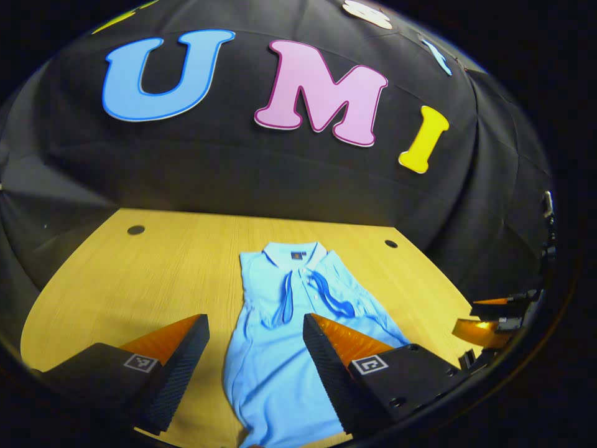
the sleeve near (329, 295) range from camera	15 inches.
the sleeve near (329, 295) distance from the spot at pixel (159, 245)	16 inches.
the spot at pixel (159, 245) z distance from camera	16 inches.
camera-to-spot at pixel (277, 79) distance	14 inches.
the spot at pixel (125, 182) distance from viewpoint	16 inches.
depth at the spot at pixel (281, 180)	22 inches.
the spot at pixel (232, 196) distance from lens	22 inches.
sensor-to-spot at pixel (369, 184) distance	25 inches.
